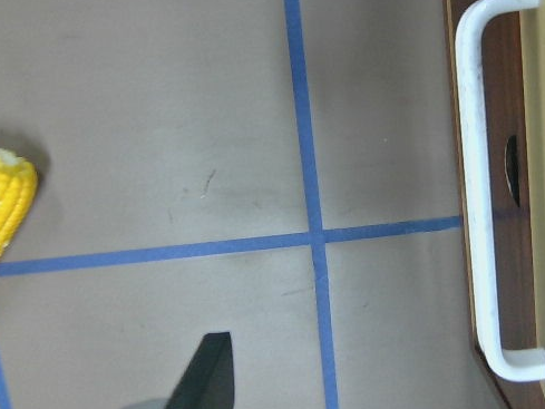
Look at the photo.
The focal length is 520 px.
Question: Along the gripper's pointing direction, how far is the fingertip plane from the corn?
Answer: 16.1cm or so.

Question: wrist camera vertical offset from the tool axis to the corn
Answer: Offset is 2.8cm up.

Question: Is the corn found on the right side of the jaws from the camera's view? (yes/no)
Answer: No.

